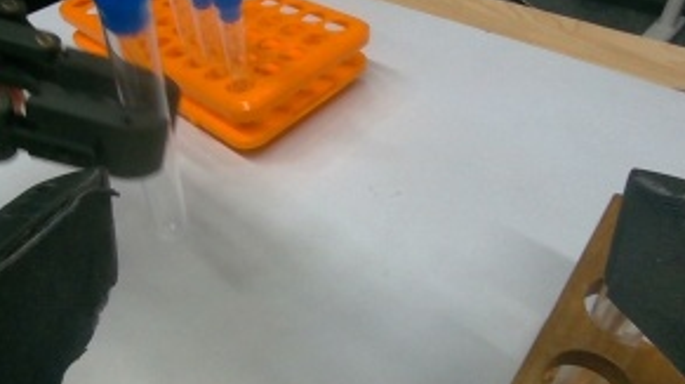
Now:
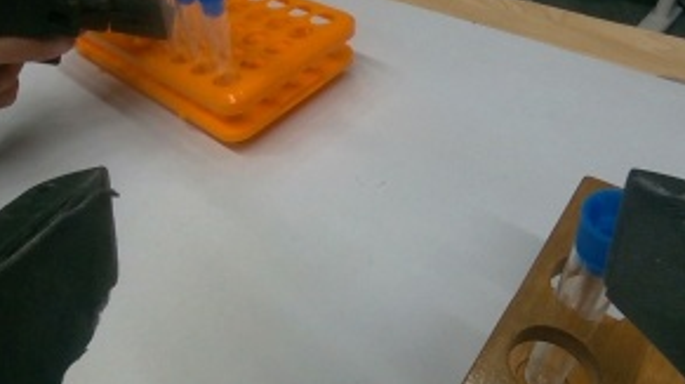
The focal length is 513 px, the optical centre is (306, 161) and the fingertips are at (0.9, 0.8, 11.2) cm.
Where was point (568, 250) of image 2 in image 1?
[602, 270]
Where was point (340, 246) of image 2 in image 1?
[355, 257]
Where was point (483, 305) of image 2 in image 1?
[503, 321]
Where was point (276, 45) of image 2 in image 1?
[290, 52]
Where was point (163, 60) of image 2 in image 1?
[175, 64]
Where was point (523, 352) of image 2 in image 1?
[552, 374]
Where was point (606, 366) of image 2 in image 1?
out of view
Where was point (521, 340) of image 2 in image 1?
[555, 364]
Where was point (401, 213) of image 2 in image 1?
[417, 224]
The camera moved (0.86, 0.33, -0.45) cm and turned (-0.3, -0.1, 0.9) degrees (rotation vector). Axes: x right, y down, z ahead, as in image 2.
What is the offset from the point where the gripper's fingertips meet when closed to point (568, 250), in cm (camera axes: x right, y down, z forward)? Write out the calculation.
Match in image 1: (602, 270)
Lens distortion: small
Corrected for the turn = (602, 270) rotated by (0.3, 0.1, -0.9) degrees = (605, 263)
Shift in x = 605 - 568 = 37 px
Pixels from centre = 605 - 306 = 299 px
Depth = (focal length · move right - pixels from centre · move ahead) / shift = (513 · 0.86 - 299 · (-0.45)) / 37 = (441.18 - (-134.55)) / 37 = 575.73 / 37 = 15.6 cm
Right of the camera = (x - centre x) · depth / focal length = (568 - 306) · 15.6 / 513 = 8.0 cm
Down from the camera = (y - centre y) · depth / focal length = (250 - 161) · 15.6 / 513 = 2.7 cm
Offset = (right, down, depth) - fingertips = (8.0, 2.7, 15.6) - (0.9, 0.8, 11.2) = (7.1, 1.9, 4.4) cm
Between the fingers? no
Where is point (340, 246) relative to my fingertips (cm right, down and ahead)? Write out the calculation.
Match in image 1: (355, 257)
Lens distortion: small
Corrected for the turn = (355, 257) rotated by (0.3, 0.1, -0.9) degrees = (357, 253)
Shift in x = 357 - 340 = 17 px
Pixels from centre = 357 - 306 = 51 px
Depth = (focal length · move right - pixels from centre · move ahead) / shift = (513 · 0.86 - 51 · (-0.45)) / 17 = (441.18 - (-22.95)) / 17 = 464.13 / 17 = 27.3 cm
Right of the camera = (x - centre x) · depth / focal length = (340 - 306) · 27.3 / 513 = 1.8 cm
Down from the camera = (y - centre y) · depth / focal length = (246 - 161) · 27.3 / 513 = 4.5 cm
Offset = (right, down, depth) - fingertips = (1.8, 4.5, 27.3) - (0.9, 0.8, 11.2) = (0.9, 3.7, 16.1) cm
Between the fingers? no
